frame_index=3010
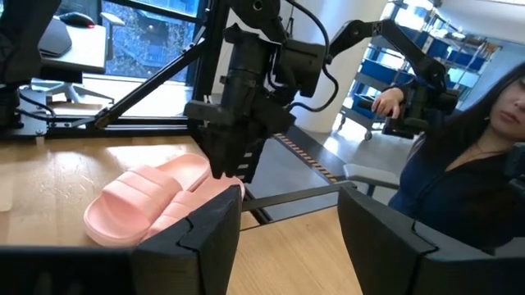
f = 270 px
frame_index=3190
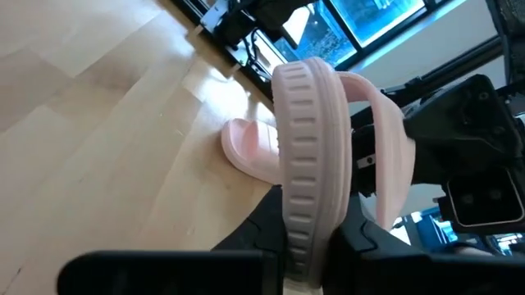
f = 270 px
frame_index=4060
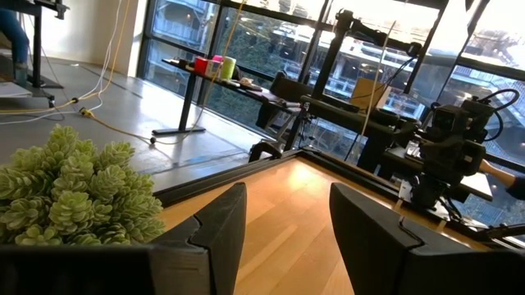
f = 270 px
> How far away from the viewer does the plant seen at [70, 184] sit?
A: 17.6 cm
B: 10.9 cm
A: 17.6 cm
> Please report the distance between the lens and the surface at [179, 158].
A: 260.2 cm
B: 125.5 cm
A: 260.2 cm
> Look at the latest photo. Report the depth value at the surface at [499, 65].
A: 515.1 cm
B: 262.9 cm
B: 262.9 cm
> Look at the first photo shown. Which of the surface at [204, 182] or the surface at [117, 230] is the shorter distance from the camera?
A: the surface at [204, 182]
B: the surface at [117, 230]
B: the surface at [117, 230]
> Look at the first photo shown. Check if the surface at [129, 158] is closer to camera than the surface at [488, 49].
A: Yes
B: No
A: Yes
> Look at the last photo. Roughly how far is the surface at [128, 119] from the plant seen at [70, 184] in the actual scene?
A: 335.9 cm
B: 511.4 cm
A: 335.9 cm
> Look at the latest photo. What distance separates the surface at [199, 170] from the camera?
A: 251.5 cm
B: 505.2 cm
A: 251.5 cm
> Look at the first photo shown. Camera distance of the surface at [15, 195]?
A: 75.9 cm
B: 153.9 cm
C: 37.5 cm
C: 37.5 cm
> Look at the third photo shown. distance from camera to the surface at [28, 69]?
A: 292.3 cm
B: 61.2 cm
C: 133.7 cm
A: 292.3 cm
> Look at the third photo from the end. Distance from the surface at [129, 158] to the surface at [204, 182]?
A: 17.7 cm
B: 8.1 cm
A: 17.7 cm
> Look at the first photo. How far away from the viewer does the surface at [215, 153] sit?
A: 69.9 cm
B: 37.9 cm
B: 37.9 cm
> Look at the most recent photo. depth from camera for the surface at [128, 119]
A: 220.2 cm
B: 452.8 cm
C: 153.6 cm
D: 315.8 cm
D: 315.8 cm
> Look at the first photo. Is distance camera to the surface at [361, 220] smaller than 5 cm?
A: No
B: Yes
A: No
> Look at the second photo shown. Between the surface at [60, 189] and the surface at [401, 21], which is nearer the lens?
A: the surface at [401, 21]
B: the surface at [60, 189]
B: the surface at [60, 189]
